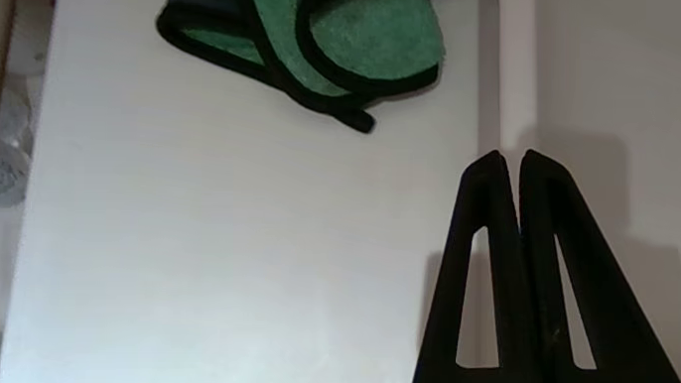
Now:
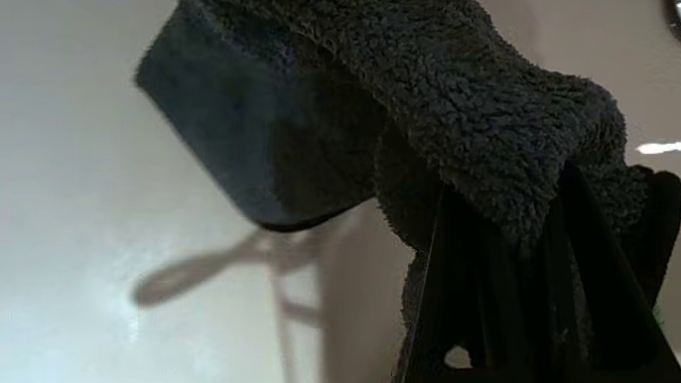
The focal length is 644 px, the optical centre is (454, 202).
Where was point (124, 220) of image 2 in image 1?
[337, 212]
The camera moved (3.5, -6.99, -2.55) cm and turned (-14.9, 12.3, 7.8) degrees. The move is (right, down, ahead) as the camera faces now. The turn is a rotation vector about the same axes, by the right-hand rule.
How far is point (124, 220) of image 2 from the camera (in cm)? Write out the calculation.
Same point in image 1: (337, 212)
Lens distortion: small
Corrected for the turn = (337, 212) rotated by (14.9, -12.3, -7.8) degrees = (171, 64)
Disparity in y = 64 - 220 = -156 px
Pixels from centre = 64 - 202 = -138 px
Depth = (focal length * move down - pixels from centre * move ahead) / disparity = (644 * (-6.99) - (-138) * (-2.55)) / (-156) = (-4501.56 - 351.9) / (-156) = -4853.46 / (-156) = 31.1 cm
